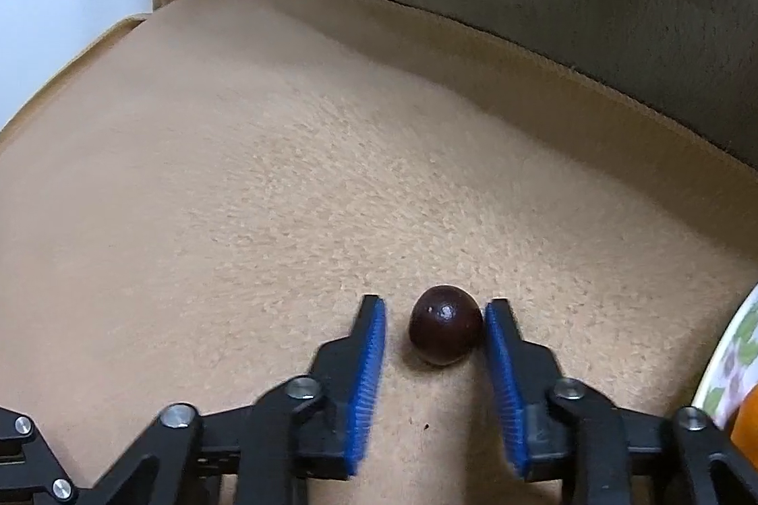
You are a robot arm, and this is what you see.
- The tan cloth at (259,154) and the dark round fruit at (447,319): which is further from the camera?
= tan cloth
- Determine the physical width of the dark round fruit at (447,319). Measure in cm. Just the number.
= 2.3
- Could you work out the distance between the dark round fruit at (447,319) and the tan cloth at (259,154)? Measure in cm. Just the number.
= 11.6
